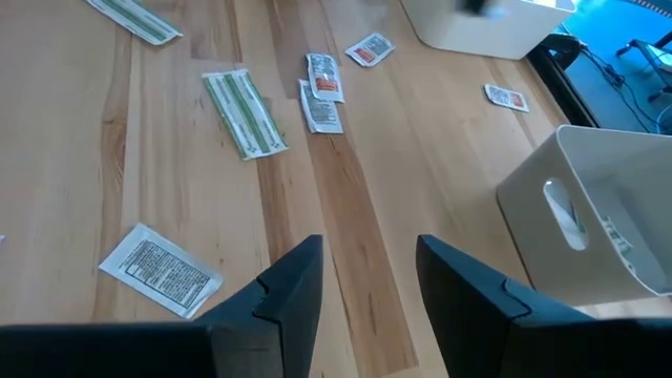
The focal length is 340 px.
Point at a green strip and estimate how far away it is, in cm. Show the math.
Pixel: (244, 109)
Endpoints: (224, 122), (262, 103)
Apparent size = √((262 - 224)² + (122 - 103)²) = 42 px
True size ≈ 3.7 cm
Distance from the camera = focal length · true size / apparent size = 340 · 3.7 / 42 = 30.0 cm
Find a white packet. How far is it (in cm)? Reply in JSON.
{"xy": [161, 269], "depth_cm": 20.2}
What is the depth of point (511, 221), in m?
0.307
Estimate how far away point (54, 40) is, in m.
0.255
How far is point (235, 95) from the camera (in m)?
0.285
